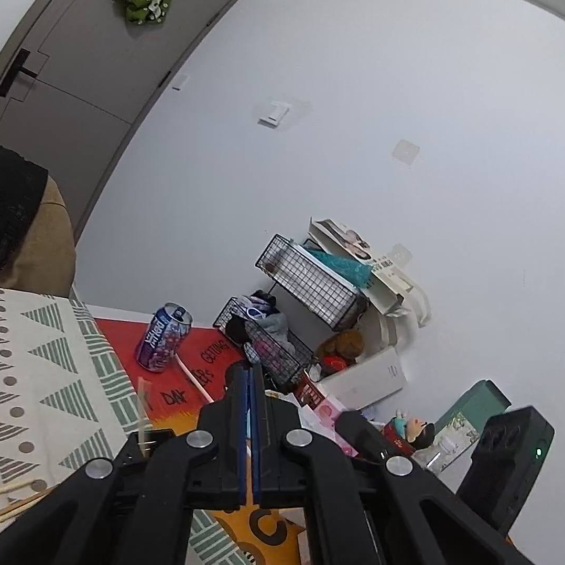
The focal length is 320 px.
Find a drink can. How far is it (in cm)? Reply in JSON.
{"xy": [164, 338], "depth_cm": 50.2}
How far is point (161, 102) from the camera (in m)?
1.439
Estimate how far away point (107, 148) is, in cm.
149.8
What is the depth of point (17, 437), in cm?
25.9
